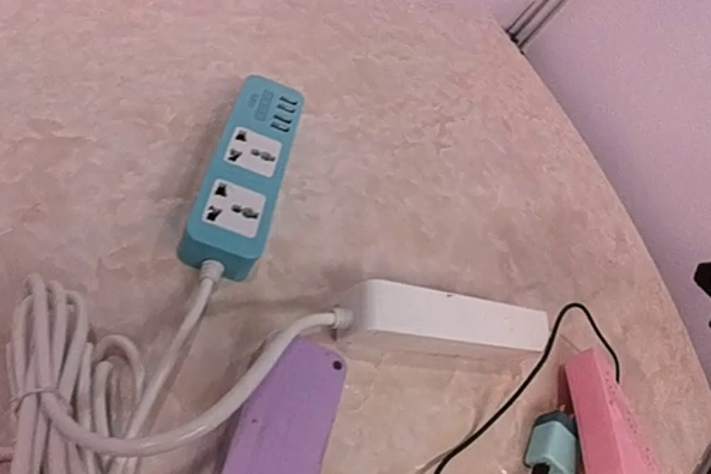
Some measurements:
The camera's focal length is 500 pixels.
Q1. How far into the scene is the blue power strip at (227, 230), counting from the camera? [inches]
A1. Looks like 11 inches.

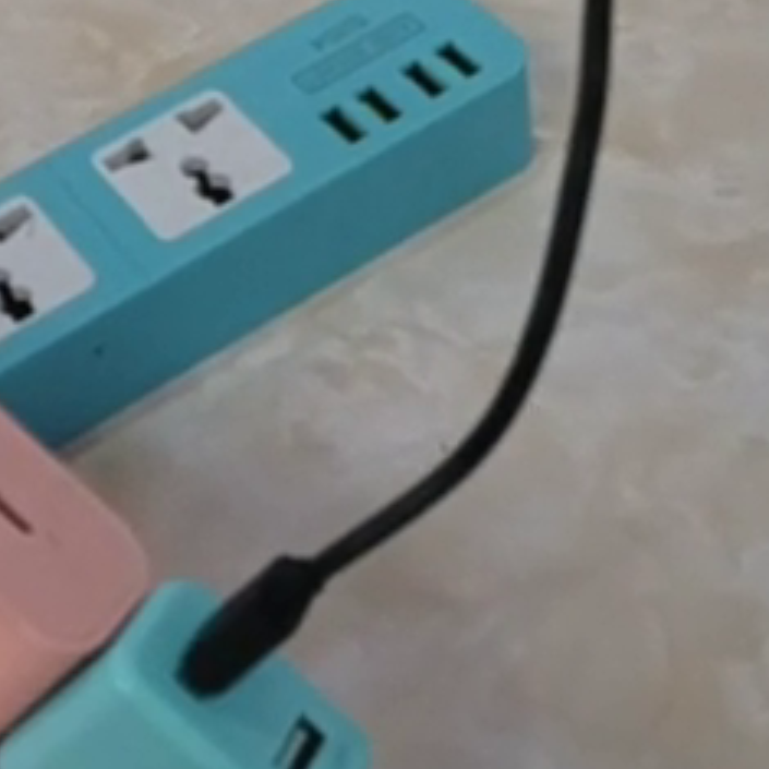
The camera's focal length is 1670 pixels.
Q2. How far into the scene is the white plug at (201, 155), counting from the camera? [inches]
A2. Looks like 14 inches.

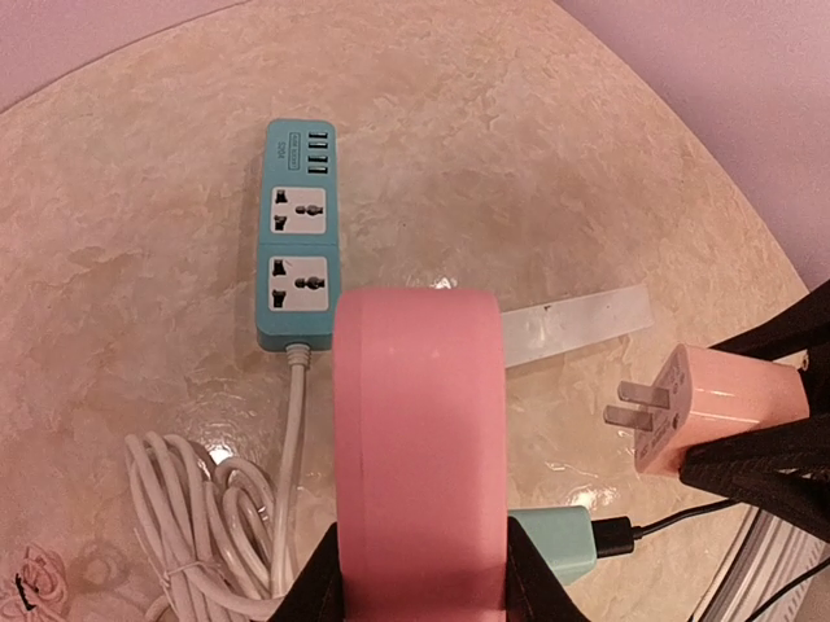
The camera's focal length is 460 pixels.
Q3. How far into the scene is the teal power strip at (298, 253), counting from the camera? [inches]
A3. Looks like 10 inches.

